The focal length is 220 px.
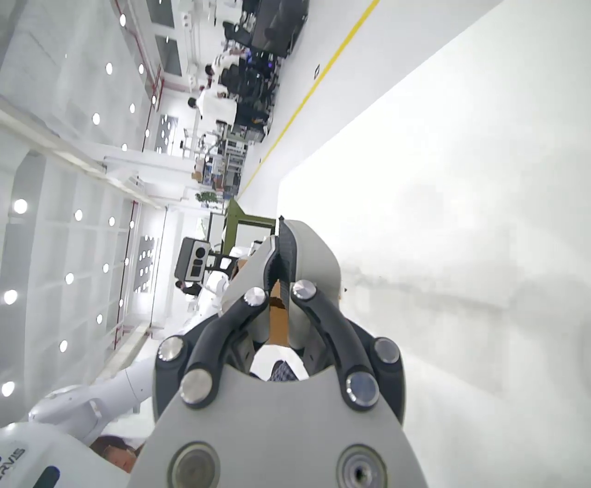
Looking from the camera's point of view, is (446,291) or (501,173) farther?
(446,291)

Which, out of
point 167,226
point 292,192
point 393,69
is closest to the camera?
point 292,192

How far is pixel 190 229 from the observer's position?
19.847ft

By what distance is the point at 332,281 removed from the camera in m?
0.096

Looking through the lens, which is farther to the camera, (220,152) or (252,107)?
(220,152)

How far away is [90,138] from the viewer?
4022 mm

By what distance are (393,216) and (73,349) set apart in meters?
6.437

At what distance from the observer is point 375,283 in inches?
13.25

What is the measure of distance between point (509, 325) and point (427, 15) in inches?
57.81

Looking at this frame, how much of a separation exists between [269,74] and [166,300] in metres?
5.970

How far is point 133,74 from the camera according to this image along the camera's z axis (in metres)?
4.959

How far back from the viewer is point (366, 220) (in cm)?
37.1

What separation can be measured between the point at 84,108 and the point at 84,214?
6.760ft

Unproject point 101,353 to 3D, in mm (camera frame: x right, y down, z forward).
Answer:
(-4400, 2876, 4653)

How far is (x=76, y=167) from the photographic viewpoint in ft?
12.505

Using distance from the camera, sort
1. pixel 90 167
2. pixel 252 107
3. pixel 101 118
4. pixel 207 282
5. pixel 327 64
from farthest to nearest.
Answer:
1. pixel 101 118
2. pixel 90 167
3. pixel 252 107
4. pixel 327 64
5. pixel 207 282

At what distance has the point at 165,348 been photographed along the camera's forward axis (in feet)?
0.224

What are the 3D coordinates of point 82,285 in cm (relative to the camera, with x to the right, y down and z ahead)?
(-444.5, 119.8, 432.4)

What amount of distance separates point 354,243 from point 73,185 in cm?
568.8

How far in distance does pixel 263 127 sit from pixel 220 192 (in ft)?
6.194

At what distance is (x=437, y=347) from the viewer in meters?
0.231

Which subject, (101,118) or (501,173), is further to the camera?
(101,118)

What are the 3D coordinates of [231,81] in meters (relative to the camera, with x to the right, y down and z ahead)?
(-0.880, -2.143, 3.102)
